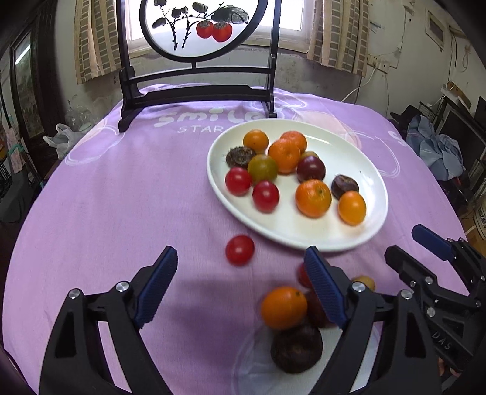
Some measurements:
> I'm wondering whether the red tomato at pixel (240, 250) is less wide than 10 mm. True or false?
False.
> which is deeper the red tomato at pixel (240, 250) or the white oval plate at pixel (334, 157)
Answer in a sentence.
Comparing how far the red tomato at pixel (240, 250) and the white oval plate at pixel (334, 157) are from the camera, the farther is the white oval plate.
> What is the distance between the camera and the dark brown fruit at pixel (296, 348) in mm? A rough figure will do. Answer in a sentence.
The depth of the dark brown fruit at pixel (296, 348) is 108 mm.
